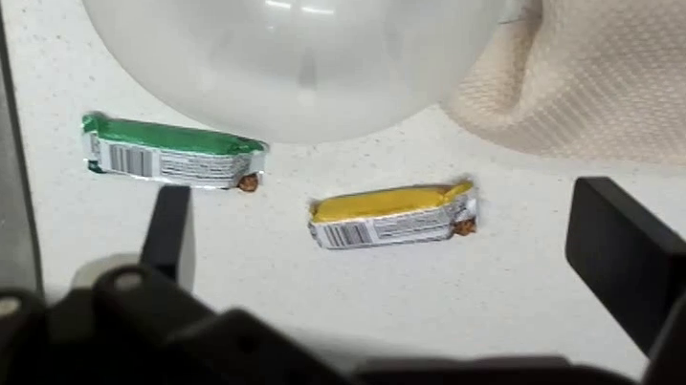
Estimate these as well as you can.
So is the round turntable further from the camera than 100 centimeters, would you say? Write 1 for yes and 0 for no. I can't tell, because I don't see any round turntable.
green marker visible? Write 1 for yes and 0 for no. 0
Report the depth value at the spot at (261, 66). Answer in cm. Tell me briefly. The depth is 41.4 centimeters.
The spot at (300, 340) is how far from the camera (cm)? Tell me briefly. It's roughly 66.7 centimeters from the lens.
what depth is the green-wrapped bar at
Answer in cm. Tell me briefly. It's about 48.8 centimeters away.
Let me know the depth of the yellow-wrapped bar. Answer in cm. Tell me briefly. Roughly 51.3 centimeters from the viewpoint.
